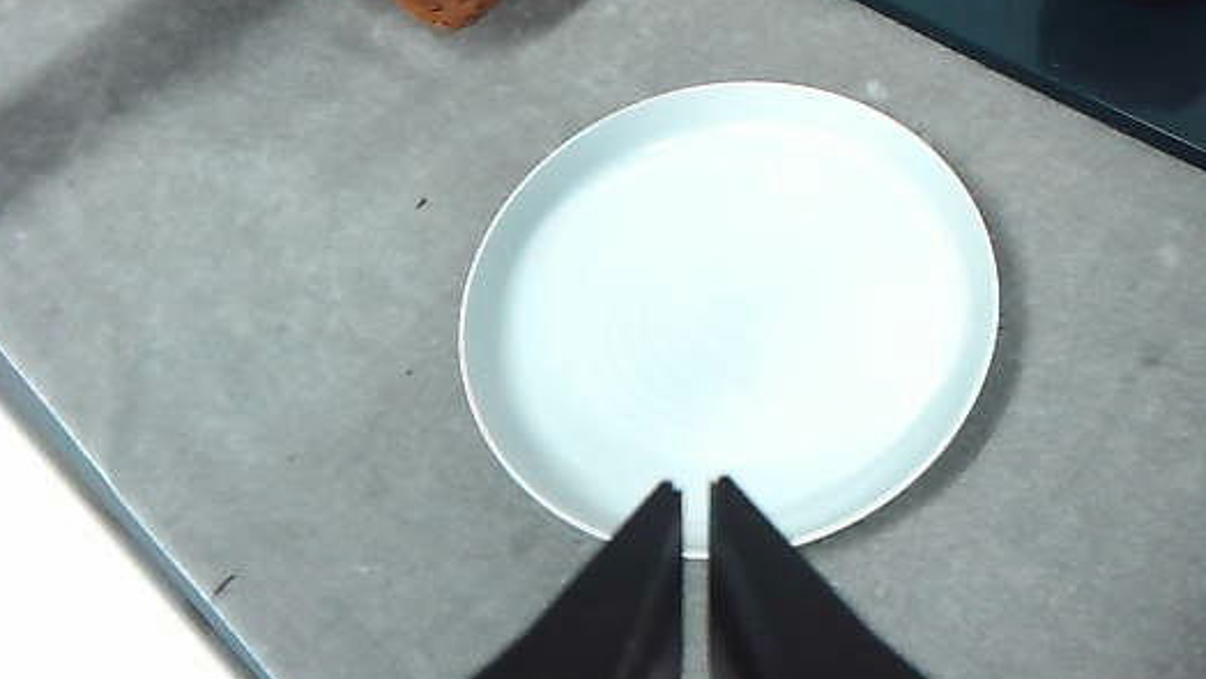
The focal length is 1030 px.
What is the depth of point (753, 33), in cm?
44.2
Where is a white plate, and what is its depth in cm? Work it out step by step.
Position in the image: (742, 284)
Edge pixels: (462, 353), (996, 280)
Apparent size = √((996 - 462)² + (353 - 280)²) = 539 px
Real size ≈ 18.4 cm
Depth = focal length × real size / apparent size = 1030 × 18.4 / 539 = 35.2 cm
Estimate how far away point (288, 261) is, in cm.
42.2
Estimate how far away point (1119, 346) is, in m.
0.341
